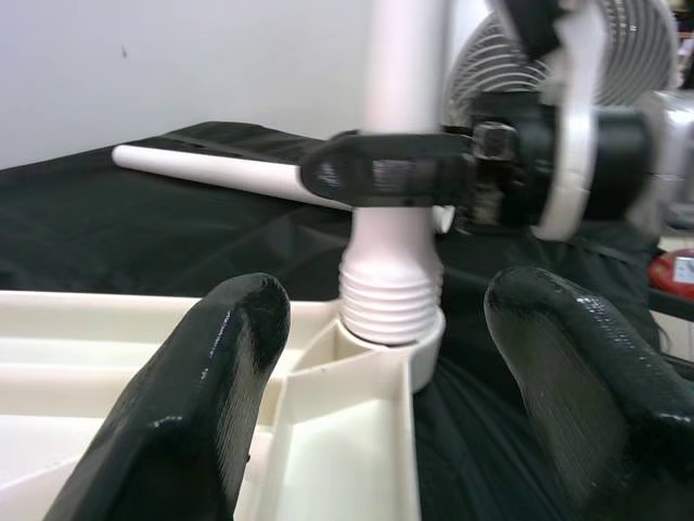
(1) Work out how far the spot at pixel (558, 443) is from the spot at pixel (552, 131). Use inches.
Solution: 4.8
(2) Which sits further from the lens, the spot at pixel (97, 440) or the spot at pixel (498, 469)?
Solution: spot at pixel (498, 469)
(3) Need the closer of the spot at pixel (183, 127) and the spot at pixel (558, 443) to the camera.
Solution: spot at pixel (558, 443)
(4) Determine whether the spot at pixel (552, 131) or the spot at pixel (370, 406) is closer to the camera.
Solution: spot at pixel (552, 131)
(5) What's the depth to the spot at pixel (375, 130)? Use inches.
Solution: 6.9
